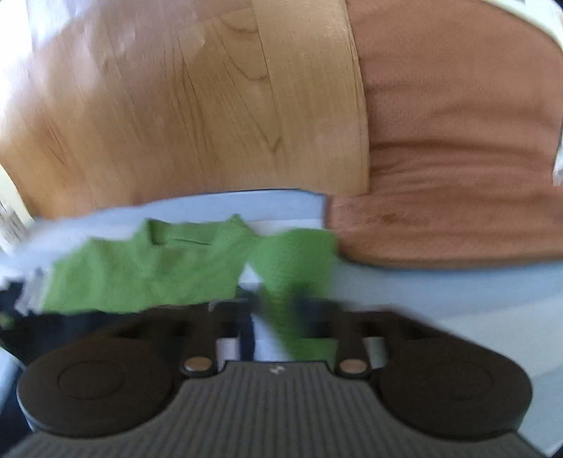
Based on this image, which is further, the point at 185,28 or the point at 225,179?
the point at 225,179

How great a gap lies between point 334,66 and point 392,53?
54 millimetres

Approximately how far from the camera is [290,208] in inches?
10.76

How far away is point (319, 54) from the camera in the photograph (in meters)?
0.188

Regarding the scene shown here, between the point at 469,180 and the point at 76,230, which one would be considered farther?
the point at 76,230

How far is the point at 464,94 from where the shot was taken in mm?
176

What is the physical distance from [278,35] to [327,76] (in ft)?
0.189

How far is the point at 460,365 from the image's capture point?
48 millimetres

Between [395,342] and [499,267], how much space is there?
0.230 meters

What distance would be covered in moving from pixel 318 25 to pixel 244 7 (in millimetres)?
69

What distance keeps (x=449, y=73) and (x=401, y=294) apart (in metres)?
0.207

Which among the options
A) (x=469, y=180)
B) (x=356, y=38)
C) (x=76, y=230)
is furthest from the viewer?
(x=76, y=230)

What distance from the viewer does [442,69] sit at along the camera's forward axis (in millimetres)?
170

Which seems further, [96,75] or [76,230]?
[76,230]

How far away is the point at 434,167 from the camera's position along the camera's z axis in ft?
0.714

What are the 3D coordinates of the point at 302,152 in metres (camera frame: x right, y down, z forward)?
(0.020, -0.072, 0.243)

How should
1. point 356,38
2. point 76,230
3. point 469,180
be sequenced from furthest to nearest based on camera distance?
1. point 76,230
2. point 469,180
3. point 356,38

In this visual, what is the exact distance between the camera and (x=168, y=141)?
0.840 ft

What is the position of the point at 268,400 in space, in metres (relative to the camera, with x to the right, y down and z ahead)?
(-0.003, 0.036, 0.046)

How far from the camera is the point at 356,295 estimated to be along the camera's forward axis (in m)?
0.221

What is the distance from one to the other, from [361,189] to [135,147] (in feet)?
0.846

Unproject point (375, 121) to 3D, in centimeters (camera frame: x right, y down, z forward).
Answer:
(8.4, -9.6, 21.2)

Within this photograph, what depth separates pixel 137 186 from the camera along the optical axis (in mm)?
296
